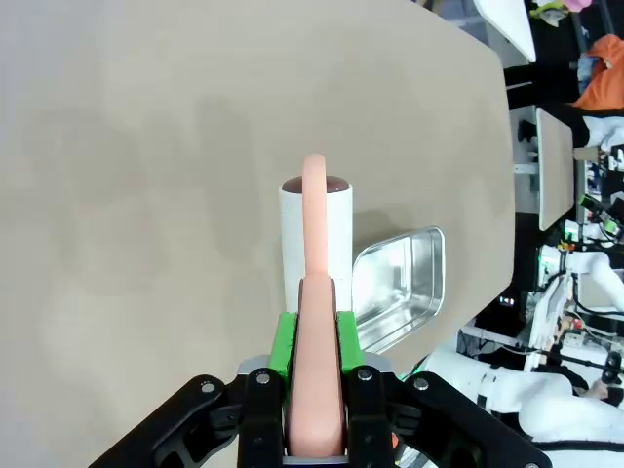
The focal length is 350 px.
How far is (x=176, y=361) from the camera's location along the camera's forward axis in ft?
0.94

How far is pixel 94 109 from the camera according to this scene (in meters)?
0.22

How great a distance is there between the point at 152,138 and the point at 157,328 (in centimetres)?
15.7

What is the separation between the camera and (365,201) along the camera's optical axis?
1.395ft

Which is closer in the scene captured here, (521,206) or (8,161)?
(8,161)

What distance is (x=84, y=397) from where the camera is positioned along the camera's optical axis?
0.23 meters

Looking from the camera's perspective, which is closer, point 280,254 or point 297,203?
point 297,203

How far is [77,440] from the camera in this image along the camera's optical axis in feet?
0.74

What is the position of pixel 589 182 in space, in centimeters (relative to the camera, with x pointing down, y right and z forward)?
(-66.0, 325.3, 319.9)

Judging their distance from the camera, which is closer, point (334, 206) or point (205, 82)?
point (334, 206)

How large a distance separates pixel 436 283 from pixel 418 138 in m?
0.21

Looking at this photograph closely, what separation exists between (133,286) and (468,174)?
1.909 ft

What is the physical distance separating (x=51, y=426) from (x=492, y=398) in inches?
32.89

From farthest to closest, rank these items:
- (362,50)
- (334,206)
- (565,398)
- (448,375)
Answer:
1. (448,375)
2. (565,398)
3. (362,50)
4. (334,206)

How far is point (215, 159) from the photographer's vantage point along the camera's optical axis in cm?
29.7

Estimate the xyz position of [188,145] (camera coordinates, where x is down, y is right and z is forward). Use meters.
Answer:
(-0.079, -0.103, 0.279)

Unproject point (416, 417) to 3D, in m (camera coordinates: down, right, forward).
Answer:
(0.055, 0.032, 0.096)

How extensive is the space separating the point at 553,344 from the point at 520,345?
1.934 feet

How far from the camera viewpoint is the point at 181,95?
26.9cm

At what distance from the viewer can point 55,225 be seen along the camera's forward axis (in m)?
0.21

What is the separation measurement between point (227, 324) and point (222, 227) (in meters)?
0.09

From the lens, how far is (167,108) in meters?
0.26

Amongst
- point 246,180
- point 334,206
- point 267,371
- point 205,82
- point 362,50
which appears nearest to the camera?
point 267,371
